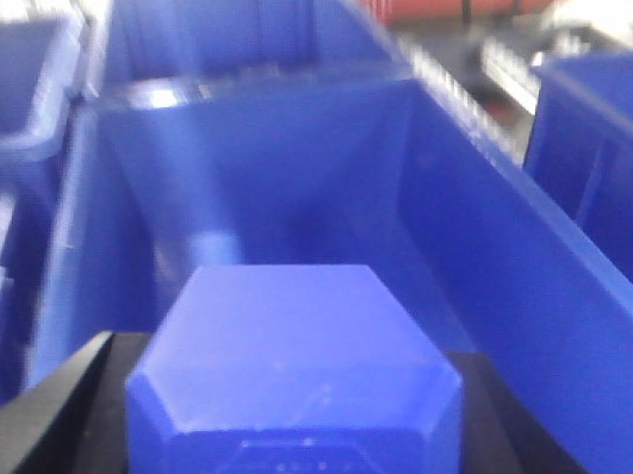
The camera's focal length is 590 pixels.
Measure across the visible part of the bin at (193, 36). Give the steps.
Actual size ≈ 34.7 cm
Edge pixels: (91, 48), (368, 18)
Size in pixels = sqrt((368 - 91)^2 + (48 - 18)^2) = 279 px
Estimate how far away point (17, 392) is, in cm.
39.4
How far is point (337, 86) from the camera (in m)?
0.603
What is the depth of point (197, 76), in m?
1.024
